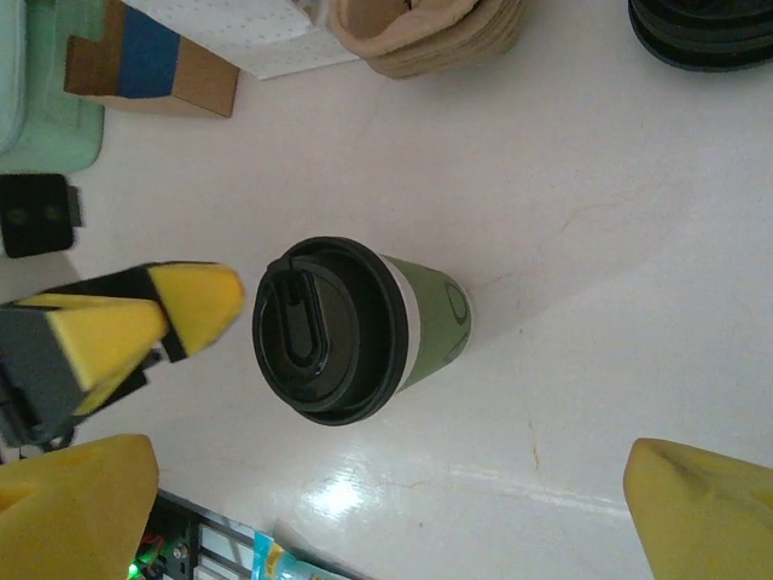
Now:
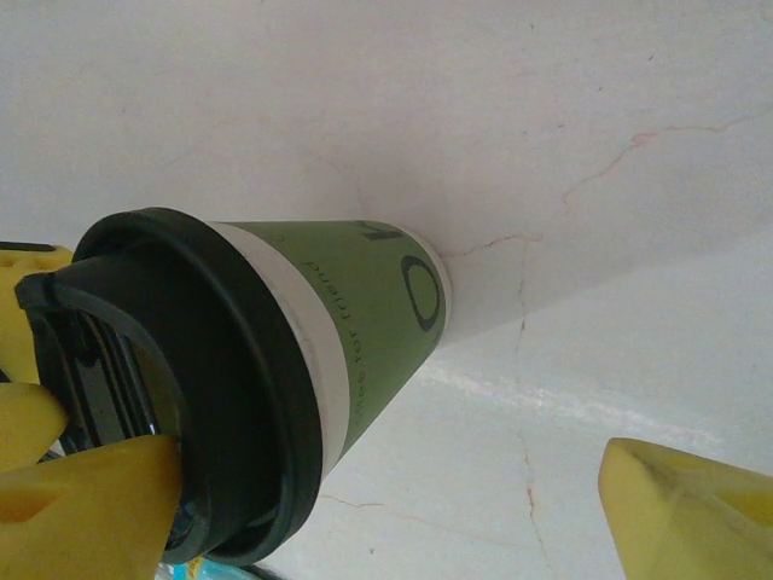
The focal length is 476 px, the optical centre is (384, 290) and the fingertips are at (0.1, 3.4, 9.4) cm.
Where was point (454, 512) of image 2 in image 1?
[482, 478]
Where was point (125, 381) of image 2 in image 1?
[317, 312]
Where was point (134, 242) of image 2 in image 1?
[320, 251]
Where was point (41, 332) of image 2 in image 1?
[265, 291]
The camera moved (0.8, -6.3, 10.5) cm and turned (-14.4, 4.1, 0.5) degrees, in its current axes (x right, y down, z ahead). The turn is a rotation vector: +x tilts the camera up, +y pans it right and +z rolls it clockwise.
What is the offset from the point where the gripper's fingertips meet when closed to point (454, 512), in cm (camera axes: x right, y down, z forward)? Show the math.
In image 1: (482, 478)
Lens distortion: small
Without the rotation = (482, 478) rotated by (14.4, -4.1, -0.5) degrees = (443, 348)
Disparity in y = 348 - 512 = -164 px
Pixels from centre = 348 - 290 = 58 px
Depth = (focal length * move down - pixels from centre * move ahead) / disparity = (476 * (-6.3) - 58 * 10.5) / (-164) = (-2998.8 - 609) / (-164) = -3607.8 / (-164) = 22.0 cm
Right of the camera ~ 3.3 cm
Down from the camera ~ 10.4 cm
Offset = (right, down, depth) - fingertips = (3.3, 10.4, 22.0) - (0.1, 3.4, 9.4) = (3.2, 7.0, 12.6) cm
Between the fingers? no
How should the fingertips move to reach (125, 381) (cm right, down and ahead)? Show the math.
In image 1: (317, 312)
Lens distortion: small
Without the rotation = (317, 312) rotated by (14.4, -4.1, -0.5) degrees = (280, 191)
Disparity in y = 191 - 381 = -190 px
Pixels from centre = 191 - 290 = -99 px
Depth = (focal length * move down - pixels from centre * move ahead) / disparity = (476 * (-6.3) - (-99) * 10.5) / (-190) = (-2998.8 - (-1039.5)) / (-190) = -1959.3 / (-190) = 10.3 cm
Right of the camera = (x - centre x) * depth / focal length = (125 - 384) * 10.3 / 476 = -5.6 cm
Down from the camera = (y - centre y) * depth / focal length = (381 - 290) * 10.3 / 476 = 2.0 cm
Offset = (right, down, depth) - fingertips = (-5.6, 2.0, 10.3) - (0.1, 3.4, 9.4) = (-5.7, -1.4, 0.9) cm
Between the fingers? no
